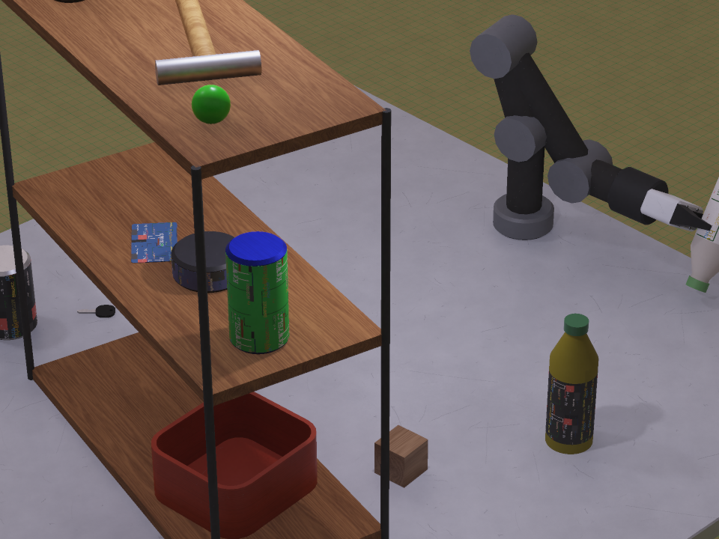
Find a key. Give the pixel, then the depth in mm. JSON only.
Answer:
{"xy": [100, 311], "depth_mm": 2887}

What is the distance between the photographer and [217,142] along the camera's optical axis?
2.121m

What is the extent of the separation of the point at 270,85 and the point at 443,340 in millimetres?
706

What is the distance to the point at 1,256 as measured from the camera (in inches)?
110.59

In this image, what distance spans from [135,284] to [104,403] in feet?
1.067

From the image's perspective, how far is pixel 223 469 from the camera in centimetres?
257.3

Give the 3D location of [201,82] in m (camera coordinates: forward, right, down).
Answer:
(2.228, -0.167, -0.198)

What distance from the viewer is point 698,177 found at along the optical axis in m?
4.453

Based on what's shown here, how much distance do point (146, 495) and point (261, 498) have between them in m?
0.160

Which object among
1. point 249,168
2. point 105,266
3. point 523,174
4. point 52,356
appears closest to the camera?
point 105,266

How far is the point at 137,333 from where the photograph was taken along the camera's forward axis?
282.2 centimetres

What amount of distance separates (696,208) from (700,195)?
58.67 inches

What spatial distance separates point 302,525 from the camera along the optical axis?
2.488m

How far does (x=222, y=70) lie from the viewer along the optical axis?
2.219 metres

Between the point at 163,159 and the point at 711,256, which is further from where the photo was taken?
the point at 711,256

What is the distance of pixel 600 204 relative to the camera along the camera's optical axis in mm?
4363

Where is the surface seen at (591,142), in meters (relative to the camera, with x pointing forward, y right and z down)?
(3.016, 0.332, -0.182)

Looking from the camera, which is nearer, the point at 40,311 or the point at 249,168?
the point at 40,311

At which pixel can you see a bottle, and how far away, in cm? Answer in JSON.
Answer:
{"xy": [572, 389], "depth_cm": 257.0}
